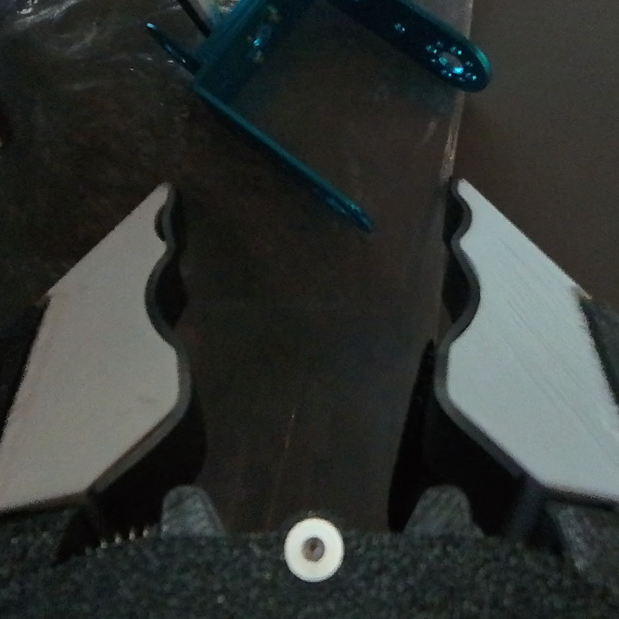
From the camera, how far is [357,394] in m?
0.153

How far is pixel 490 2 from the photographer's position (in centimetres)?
14.5

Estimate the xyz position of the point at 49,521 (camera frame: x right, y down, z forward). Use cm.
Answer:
(-3.0, 2.3, 6.4)

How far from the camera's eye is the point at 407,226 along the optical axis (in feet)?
0.493

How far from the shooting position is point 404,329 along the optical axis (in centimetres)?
15.1

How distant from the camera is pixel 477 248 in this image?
3.99 inches

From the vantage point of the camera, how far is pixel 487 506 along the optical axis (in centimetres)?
7.3

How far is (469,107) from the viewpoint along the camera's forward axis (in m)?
0.147

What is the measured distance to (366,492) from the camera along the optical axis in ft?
0.504

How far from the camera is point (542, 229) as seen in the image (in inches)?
5.76
